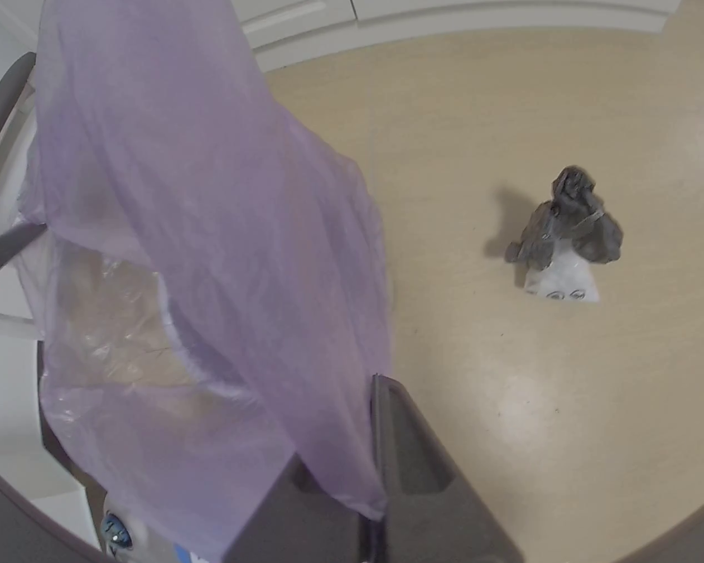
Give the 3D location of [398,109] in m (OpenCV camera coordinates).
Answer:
(0.088, -0.326, 0.489)

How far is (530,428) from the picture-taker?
36.1 cm

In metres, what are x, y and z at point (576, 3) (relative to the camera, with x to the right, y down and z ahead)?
(0.488, -0.574, 0.335)

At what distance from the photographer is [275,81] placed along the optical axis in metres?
0.59

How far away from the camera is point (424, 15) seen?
442mm

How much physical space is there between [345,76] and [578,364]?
2.283 feet

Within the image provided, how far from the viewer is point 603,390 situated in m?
0.33

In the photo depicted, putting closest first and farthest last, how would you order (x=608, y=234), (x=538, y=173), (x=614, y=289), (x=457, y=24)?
1. (x=608, y=234)
2. (x=614, y=289)
3. (x=538, y=173)
4. (x=457, y=24)

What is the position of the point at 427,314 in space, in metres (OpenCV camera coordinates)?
(0.111, 0.050, 0.425)

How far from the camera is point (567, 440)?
0.34m

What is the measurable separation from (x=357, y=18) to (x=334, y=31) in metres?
0.06

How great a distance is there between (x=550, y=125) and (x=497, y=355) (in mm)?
407

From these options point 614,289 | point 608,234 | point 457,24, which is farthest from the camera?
point 457,24

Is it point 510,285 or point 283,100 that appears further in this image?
point 283,100

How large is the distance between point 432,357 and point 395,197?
0.26m

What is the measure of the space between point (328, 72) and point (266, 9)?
0.649ft

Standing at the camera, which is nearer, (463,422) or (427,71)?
(463,422)

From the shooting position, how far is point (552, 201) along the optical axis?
0.28m

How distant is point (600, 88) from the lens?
0.38 m

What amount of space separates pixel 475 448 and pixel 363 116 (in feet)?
1.97

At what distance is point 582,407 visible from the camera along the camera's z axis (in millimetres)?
342

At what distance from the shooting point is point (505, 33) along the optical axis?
1.463 ft

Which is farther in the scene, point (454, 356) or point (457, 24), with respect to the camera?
point (457, 24)
